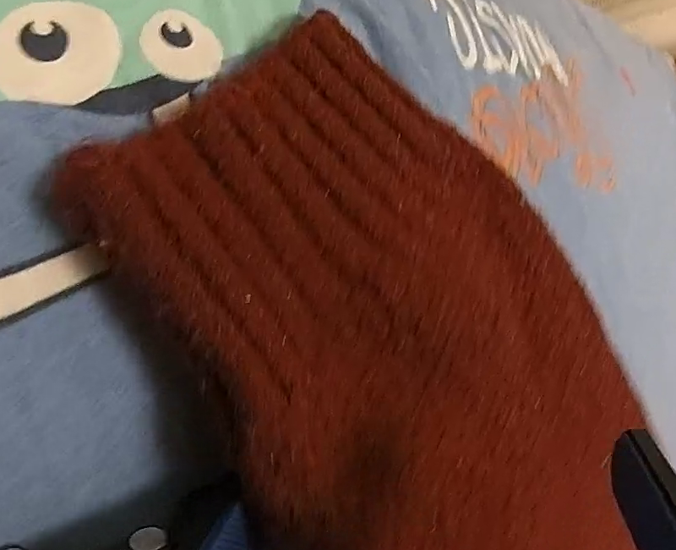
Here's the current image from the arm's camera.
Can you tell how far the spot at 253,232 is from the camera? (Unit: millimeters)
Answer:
131 millimeters.
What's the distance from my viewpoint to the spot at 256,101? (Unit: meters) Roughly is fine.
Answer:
0.14 meters.
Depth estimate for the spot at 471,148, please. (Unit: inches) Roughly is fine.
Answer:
7 inches.
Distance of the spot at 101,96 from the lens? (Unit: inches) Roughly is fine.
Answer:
4 inches.
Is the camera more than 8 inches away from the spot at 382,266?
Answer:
No.
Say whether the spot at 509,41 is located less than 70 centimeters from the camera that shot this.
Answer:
Yes.
